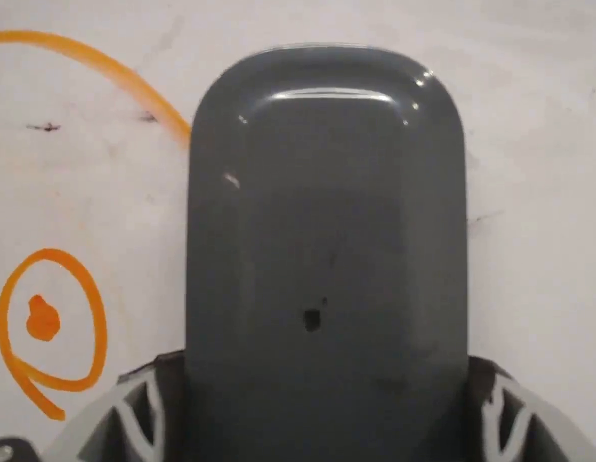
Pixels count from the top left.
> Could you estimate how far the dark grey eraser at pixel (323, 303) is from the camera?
10.2 centimetres from the camera.
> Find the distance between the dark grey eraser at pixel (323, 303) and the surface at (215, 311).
Straight line: 2.3 centimetres.
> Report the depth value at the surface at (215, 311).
The surface at (215, 311) sits about 10.4 centimetres away.
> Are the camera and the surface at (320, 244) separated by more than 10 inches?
No.
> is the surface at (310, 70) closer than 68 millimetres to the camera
No.
